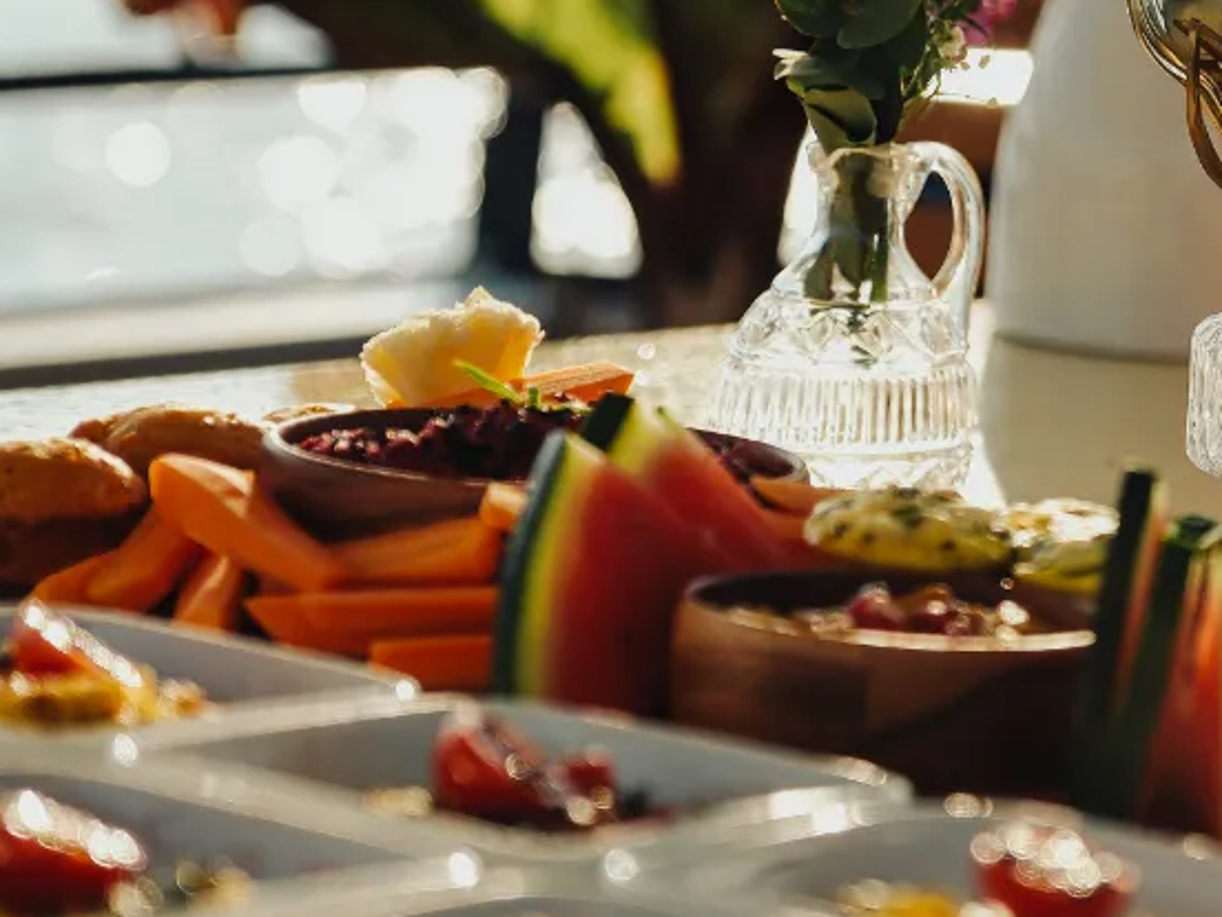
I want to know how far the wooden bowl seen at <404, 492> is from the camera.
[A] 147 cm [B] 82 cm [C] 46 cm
[A] 147 cm

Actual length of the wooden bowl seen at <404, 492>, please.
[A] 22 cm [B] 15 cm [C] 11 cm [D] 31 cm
[B] 15 cm

